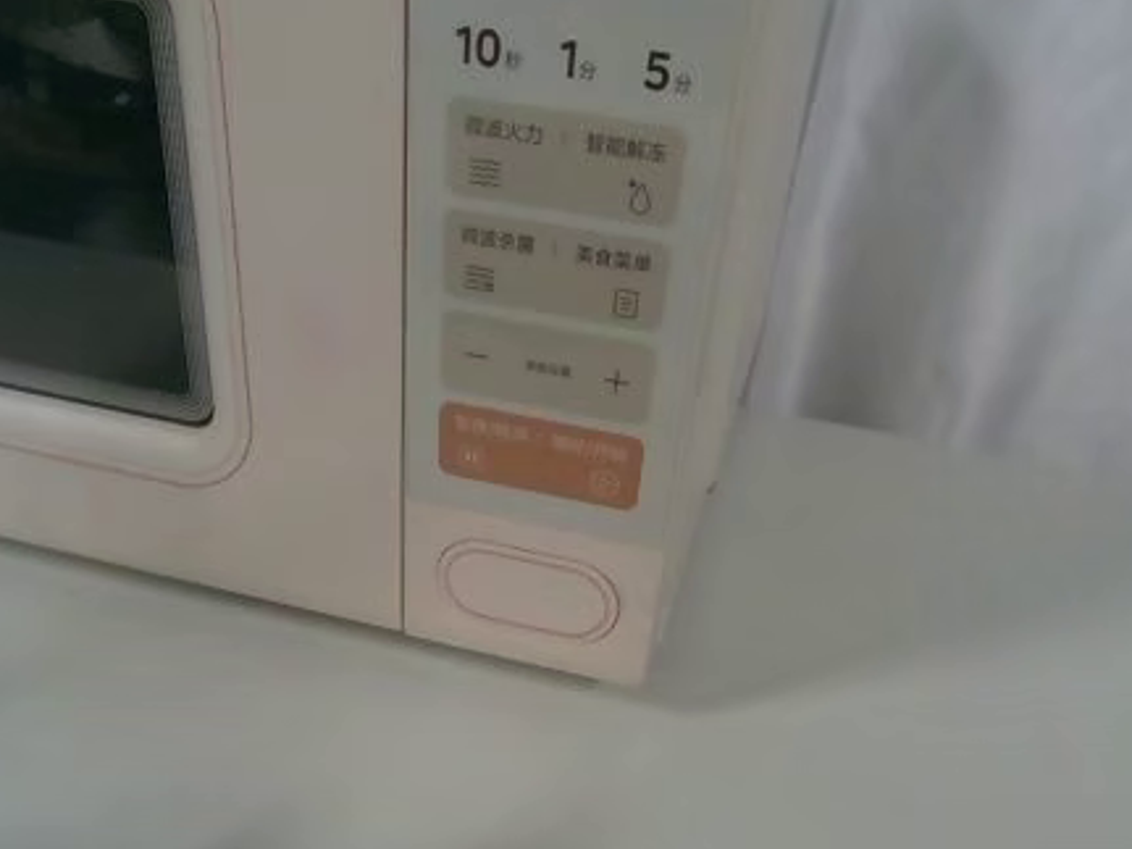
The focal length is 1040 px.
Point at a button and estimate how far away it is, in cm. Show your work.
Pixel: (505, 584)
Edge pixels: (440, 571), (619, 611)
Size in pixels = sqrt((619 - 440)^2 + (611 - 571)^2) = 183 px
Real size ≈ 5.7 cm
Depth = focal length * real size / size in pixels = 1040 * 5.7 / 183 = 32.4 cm
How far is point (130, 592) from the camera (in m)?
0.367
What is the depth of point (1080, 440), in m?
0.604
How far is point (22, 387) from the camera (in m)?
0.336
